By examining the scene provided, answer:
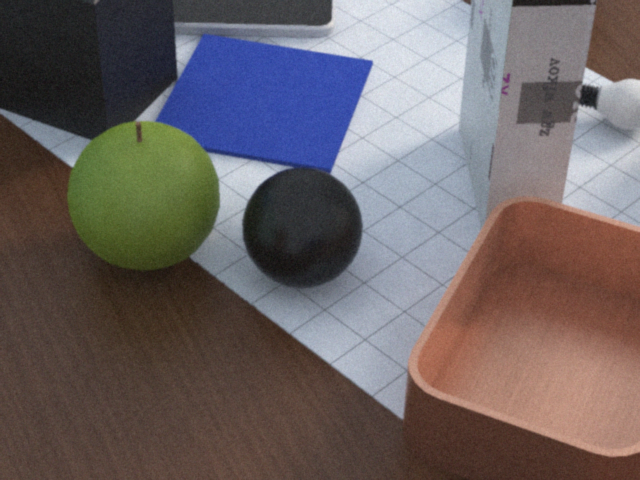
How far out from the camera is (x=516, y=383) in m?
0.638

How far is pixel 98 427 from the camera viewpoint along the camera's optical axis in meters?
0.620

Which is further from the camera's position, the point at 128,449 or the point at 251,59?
the point at 251,59

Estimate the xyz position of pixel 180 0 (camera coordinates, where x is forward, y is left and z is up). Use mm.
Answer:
(853, 83, 142)

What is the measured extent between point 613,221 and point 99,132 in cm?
27.4

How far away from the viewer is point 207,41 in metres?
0.831

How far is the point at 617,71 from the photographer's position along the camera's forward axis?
0.822m

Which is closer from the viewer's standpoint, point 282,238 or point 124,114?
point 282,238

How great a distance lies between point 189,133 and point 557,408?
258mm

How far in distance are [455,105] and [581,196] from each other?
0.317 feet

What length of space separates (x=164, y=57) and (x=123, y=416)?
0.238 metres

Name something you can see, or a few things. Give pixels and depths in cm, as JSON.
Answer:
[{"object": "ball", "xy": [302, 227], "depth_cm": 64.6}]

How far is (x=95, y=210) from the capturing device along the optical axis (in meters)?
0.652

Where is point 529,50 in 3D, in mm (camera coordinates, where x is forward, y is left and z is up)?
(639, -93, 84)

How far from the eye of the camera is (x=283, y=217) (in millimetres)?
647

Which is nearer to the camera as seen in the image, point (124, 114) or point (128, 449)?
point (128, 449)

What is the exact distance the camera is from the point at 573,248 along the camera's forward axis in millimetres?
678

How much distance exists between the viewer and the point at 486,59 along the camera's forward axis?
2.258ft
